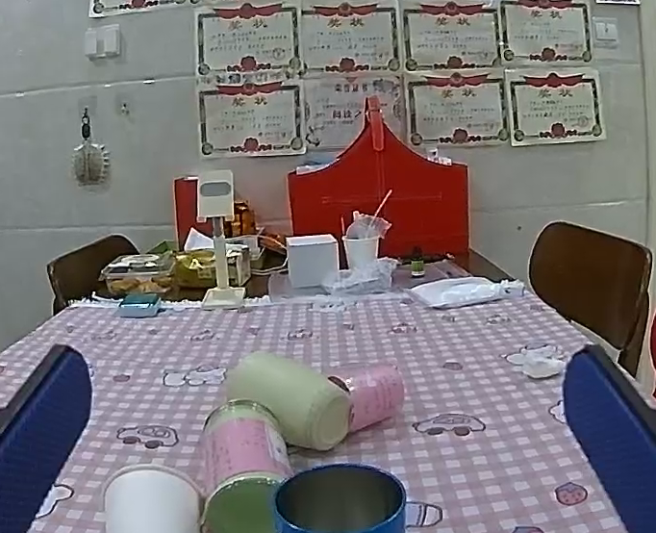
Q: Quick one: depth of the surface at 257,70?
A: 147.5 cm.
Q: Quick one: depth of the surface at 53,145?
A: 151.2 cm.
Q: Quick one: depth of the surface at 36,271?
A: 158.6 cm.
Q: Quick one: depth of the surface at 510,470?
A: 47.6 cm.
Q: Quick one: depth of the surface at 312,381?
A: 53.6 cm.
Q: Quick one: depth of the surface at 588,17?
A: 144.0 cm.
